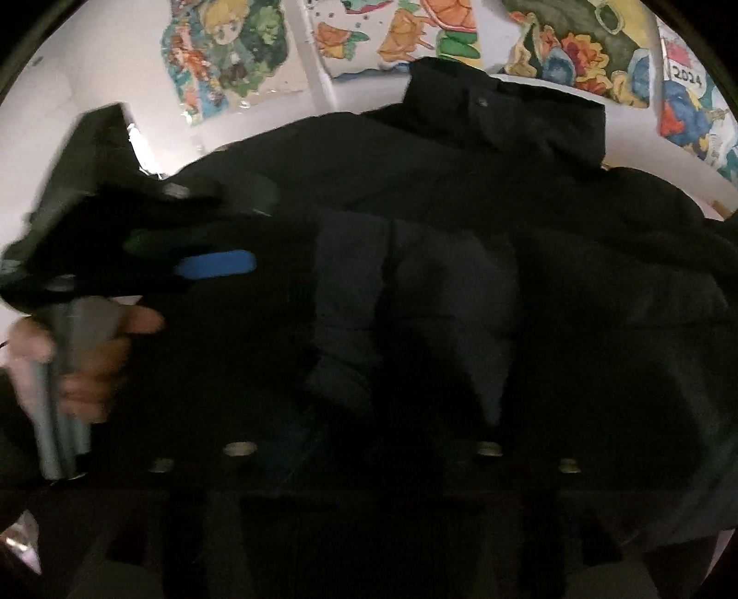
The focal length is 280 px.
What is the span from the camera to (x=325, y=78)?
1.181 feet

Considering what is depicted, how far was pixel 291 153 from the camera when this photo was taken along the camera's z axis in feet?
0.847

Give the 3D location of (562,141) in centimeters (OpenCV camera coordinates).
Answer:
(20.2, -18.3, 19.2)

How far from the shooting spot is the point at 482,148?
0.235m

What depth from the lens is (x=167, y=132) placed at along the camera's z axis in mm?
648

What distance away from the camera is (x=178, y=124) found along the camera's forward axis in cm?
59.5

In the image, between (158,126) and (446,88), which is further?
(158,126)

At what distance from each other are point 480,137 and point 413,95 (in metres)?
0.087

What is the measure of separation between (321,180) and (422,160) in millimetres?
100

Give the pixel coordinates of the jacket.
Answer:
(461, 276)

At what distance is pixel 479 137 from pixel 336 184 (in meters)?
0.159

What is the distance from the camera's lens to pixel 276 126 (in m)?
0.494

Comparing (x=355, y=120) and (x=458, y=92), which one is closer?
(x=458, y=92)

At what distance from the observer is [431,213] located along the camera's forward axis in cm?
20.8

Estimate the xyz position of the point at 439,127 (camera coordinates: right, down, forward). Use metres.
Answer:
(0.081, -0.208, 0.246)

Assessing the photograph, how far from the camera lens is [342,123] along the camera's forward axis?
10.92 inches

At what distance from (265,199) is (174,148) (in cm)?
105.2

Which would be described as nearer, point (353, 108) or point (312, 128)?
point (312, 128)
